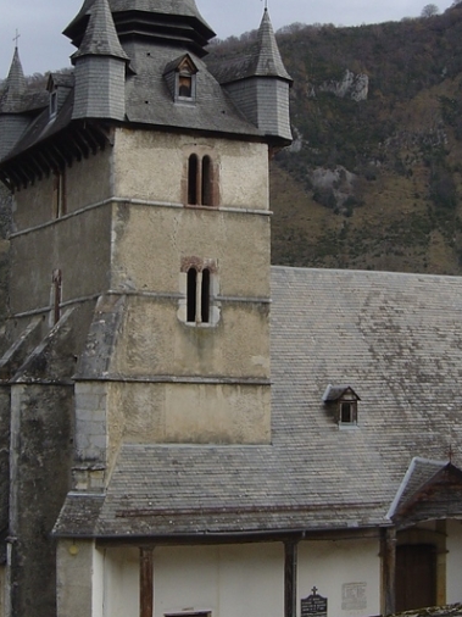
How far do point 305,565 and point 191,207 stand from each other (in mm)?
8135

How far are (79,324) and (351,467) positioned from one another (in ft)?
22.4

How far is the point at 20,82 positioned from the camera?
31.2 metres

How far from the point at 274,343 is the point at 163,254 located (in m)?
4.17

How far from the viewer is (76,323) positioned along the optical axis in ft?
88.2

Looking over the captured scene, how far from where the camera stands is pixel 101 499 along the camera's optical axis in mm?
24368

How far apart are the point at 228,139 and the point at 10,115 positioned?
6603 mm

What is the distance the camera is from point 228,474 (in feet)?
84.8

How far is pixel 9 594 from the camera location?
1008 inches

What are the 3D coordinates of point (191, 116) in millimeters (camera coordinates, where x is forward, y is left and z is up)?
(27117, 878, 4319)

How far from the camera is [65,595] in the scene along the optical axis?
24.1m

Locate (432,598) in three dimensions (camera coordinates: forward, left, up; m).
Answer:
(28.56, -4.67, -6.71)

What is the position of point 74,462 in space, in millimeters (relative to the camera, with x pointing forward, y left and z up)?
(24879, 3183, -3137)

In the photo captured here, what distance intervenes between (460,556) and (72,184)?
12.6 meters

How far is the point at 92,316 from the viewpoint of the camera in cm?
2634

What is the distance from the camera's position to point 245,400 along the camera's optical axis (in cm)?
2694

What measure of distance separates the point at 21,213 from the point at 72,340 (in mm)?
5575

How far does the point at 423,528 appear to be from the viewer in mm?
28581
